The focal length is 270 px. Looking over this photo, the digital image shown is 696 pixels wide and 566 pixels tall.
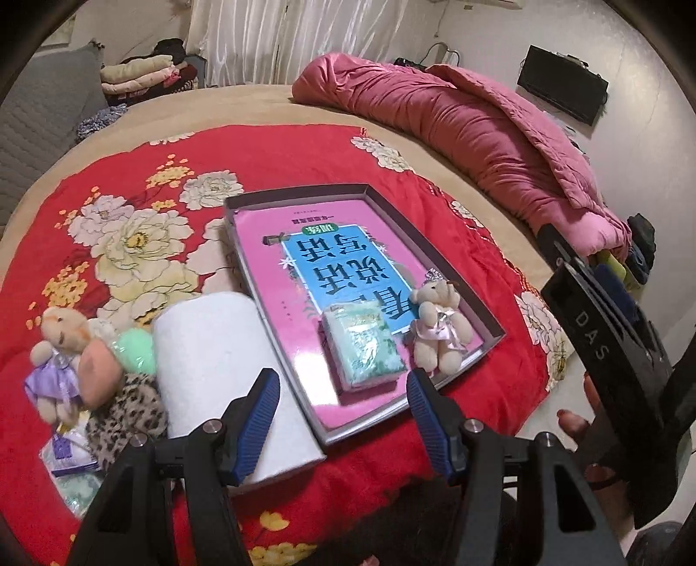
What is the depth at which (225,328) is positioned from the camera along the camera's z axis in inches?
6.07

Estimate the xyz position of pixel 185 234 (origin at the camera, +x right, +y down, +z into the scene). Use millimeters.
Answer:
(-206, -90, 292)

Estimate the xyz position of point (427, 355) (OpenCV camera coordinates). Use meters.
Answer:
(0.075, 0.046, 0.232)

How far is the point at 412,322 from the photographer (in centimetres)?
25.0

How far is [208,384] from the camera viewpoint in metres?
0.127

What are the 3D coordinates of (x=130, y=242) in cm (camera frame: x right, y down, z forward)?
(-29.1, -8.4, 26.8)

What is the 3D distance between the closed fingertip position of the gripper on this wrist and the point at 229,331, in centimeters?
7.7

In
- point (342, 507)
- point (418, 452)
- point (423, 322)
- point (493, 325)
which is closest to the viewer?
point (342, 507)

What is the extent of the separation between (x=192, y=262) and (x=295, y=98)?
1045 mm

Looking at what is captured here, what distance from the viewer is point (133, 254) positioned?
256 millimetres

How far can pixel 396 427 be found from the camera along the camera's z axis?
7.87 inches

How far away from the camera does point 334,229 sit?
0.346m

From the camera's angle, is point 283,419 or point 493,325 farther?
point 493,325

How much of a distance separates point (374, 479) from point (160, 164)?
61.1cm

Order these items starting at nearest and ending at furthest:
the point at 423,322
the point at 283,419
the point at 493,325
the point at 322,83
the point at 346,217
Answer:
1. the point at 283,419
2. the point at 423,322
3. the point at 493,325
4. the point at 346,217
5. the point at 322,83

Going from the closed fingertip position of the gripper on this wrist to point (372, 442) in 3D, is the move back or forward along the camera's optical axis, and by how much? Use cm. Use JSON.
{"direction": "forward", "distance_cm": 6.0}

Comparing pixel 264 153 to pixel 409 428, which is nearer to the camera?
pixel 409 428

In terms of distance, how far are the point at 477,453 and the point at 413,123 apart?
96.7 centimetres

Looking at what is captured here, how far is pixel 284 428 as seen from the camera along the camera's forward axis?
0.423ft

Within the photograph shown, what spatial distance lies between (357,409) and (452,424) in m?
0.138

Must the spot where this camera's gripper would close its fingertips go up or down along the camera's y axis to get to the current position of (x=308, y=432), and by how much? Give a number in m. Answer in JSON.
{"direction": "down", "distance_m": 0.040}

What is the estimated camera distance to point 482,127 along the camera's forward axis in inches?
21.18

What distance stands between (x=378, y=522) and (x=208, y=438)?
170 mm

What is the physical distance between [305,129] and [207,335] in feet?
2.092

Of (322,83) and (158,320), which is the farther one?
(322,83)

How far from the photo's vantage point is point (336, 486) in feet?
0.549

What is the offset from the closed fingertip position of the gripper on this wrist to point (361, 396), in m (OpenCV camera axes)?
(0.014, 0.042, 0.082)
